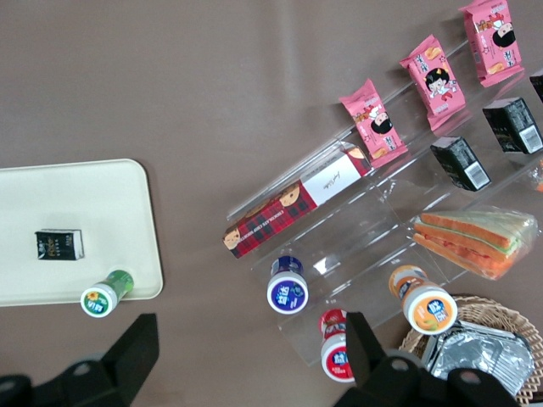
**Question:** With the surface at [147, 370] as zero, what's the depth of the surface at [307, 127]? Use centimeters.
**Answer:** 43.0 cm

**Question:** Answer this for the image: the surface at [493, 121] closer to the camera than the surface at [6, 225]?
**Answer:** yes

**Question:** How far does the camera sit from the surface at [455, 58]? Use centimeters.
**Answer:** 52.2 cm

